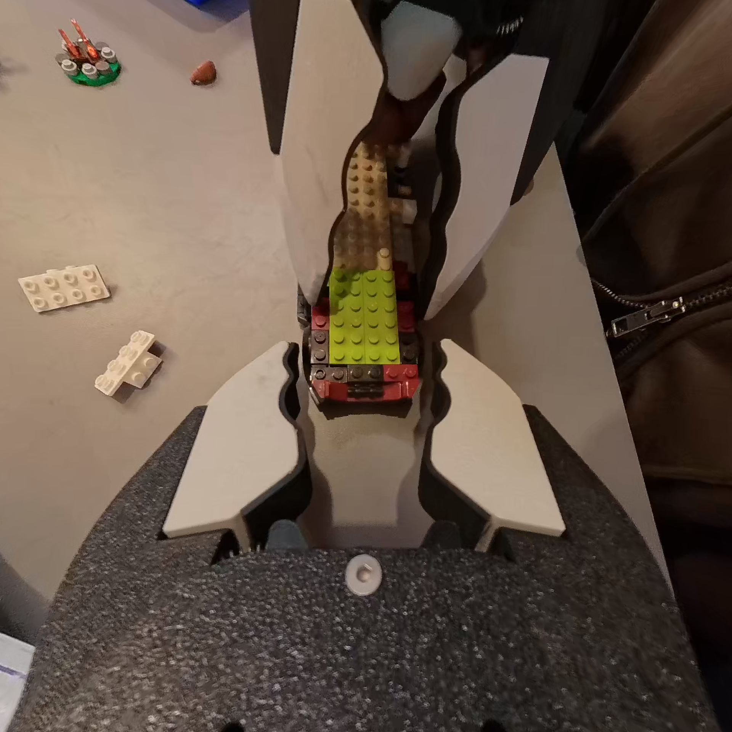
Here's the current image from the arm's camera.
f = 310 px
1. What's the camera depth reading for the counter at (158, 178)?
Approx. 18.0 cm.
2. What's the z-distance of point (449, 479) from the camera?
Approx. 6.9 cm.
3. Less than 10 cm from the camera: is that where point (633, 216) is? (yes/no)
No.
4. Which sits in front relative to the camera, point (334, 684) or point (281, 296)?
Point (334, 684).
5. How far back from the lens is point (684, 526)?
Approx. 14.6 cm.
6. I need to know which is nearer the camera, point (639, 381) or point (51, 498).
Point (51, 498).
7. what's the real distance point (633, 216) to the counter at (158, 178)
Approx. 26.6 cm.
